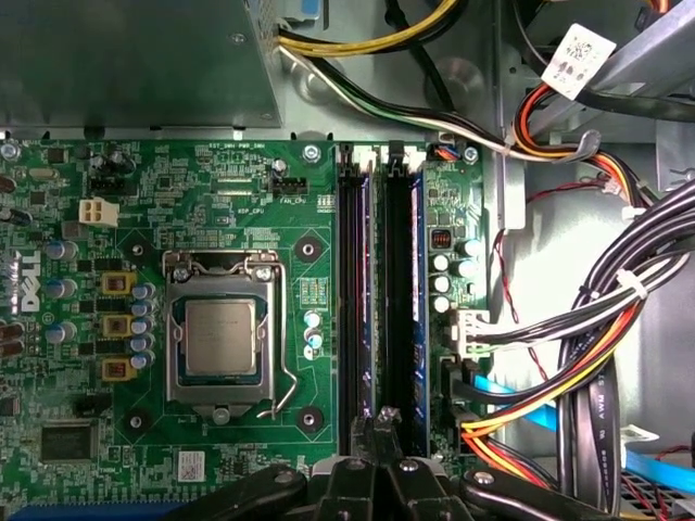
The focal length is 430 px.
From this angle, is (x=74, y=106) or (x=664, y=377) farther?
(x=664, y=377)

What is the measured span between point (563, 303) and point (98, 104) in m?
0.23

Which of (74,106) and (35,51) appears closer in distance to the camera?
(35,51)

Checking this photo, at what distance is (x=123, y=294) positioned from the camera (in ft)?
0.61

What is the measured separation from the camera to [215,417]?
18.5 cm

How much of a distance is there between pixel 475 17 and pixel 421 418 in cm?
19.1

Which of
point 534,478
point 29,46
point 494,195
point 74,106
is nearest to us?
point 29,46

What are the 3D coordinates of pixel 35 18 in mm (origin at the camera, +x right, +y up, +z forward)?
(-86, 69, 118)

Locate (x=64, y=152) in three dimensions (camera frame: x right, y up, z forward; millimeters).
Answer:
(-126, 51, 190)

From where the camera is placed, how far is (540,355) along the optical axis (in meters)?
0.20

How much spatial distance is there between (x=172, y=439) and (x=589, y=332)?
0.17 meters

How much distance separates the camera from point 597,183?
21.3 centimetres

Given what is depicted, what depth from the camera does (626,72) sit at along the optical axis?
0.12 metres

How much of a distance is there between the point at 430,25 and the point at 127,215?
5.84 inches

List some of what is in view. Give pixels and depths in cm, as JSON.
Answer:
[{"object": "processor socket", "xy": [223, 342], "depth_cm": 18.5}]

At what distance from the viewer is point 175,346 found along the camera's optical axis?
0.18 meters

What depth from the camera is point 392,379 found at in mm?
191

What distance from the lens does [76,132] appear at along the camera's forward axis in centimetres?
19.9
